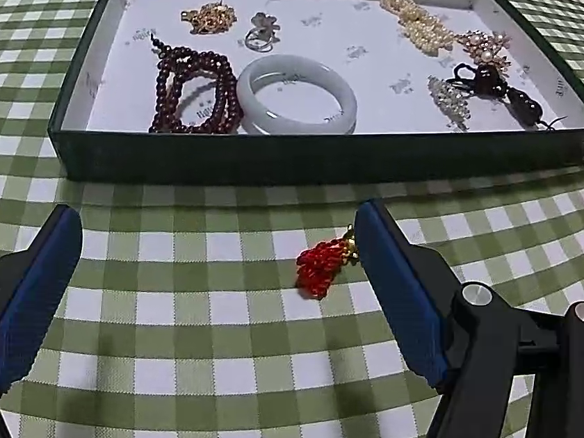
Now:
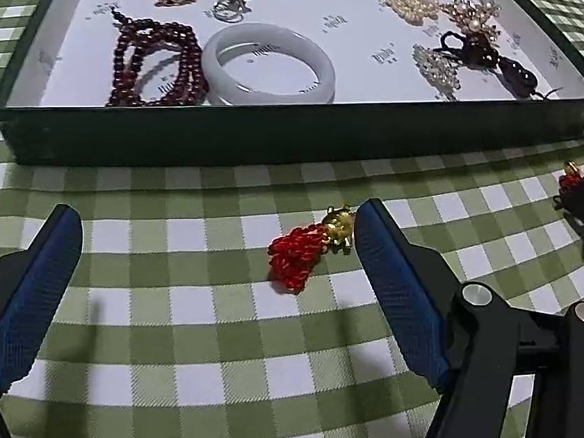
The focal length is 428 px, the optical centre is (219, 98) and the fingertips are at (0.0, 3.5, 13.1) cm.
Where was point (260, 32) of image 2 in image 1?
[289, 62]
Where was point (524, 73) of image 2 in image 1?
[530, 103]
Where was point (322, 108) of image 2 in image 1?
[345, 137]
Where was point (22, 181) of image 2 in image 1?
[73, 196]
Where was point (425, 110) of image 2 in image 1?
[437, 139]
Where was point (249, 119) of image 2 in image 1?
[280, 145]
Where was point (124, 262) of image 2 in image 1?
[168, 269]
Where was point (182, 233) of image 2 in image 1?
[220, 245]
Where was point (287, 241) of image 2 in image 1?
[313, 254]
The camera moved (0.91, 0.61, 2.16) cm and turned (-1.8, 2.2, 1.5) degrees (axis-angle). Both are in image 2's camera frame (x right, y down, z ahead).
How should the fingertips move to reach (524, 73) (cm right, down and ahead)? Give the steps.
Match in image 1: (530, 103)
Lens distortion: too large to triangulate
Depth by eye ≈ 21.5 cm
Right of the camera ≈ 18.9 cm
Down from the camera ≈ -1.6 cm
Offset = (right, down, depth) - fingertips = (18.9, -1.6, 21.5) - (0.0, 3.5, 13.1) = (18.9, -5.1, 8.4) cm
If I closed now, would that point be between the fingertips? no
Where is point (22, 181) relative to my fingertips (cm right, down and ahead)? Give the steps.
Match in image 1: (73, 196)
Lens distortion: too large to triangulate
Depth by eye ≈ 16.8 cm
Right of the camera ≈ -8.5 cm
Down from the camera ≈ 3.6 cm
Offset = (right, down, depth) - fingertips = (-8.5, 3.6, 16.8) - (0.0, 3.5, 13.1) = (-8.5, 0.1, 3.7) cm
If I closed now, would that point be between the fingertips? no
